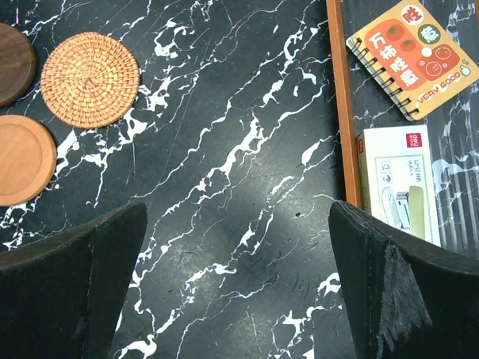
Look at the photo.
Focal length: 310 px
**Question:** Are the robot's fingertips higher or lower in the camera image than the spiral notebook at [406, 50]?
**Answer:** Lower

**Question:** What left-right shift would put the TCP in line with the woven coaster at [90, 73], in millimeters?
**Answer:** Left by 152mm

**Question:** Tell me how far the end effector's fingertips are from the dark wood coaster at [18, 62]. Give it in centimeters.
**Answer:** Approximately 30.5cm

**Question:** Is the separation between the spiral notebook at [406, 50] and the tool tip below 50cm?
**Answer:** Yes

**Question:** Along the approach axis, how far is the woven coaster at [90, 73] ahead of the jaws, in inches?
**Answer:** Approximately 7.6in

